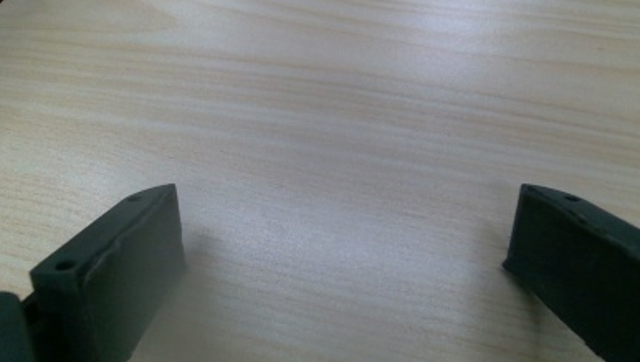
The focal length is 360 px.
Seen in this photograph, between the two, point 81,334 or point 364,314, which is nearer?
point 81,334

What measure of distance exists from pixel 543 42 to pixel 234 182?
5.11 inches

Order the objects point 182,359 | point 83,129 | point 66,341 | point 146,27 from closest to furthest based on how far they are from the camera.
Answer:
1. point 66,341
2. point 182,359
3. point 83,129
4. point 146,27

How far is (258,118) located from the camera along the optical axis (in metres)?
0.121

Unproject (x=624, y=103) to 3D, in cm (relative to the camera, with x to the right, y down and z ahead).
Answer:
(10.7, -2.7, 12.8)

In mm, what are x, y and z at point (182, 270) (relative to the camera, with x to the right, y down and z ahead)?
(-37, 24, 95)

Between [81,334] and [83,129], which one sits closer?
[81,334]

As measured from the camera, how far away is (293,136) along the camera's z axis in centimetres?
11.8

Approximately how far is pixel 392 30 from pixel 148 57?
0.094 m

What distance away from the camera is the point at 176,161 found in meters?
0.113

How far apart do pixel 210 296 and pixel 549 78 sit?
13.7 centimetres

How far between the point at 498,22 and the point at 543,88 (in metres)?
0.035

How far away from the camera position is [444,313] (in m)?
0.095

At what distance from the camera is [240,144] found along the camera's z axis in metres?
0.116

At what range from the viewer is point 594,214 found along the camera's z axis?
0.070 metres

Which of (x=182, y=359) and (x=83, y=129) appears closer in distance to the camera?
(x=182, y=359)

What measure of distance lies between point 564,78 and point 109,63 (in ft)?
0.550

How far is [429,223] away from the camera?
10.6cm

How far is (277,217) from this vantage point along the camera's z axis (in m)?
0.105

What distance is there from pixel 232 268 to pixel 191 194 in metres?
0.027

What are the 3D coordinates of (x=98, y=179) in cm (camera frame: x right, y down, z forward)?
(-6.9, -0.1, 10.9)

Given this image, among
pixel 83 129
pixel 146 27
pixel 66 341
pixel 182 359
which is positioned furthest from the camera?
pixel 146 27

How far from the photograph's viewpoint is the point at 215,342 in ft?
0.296
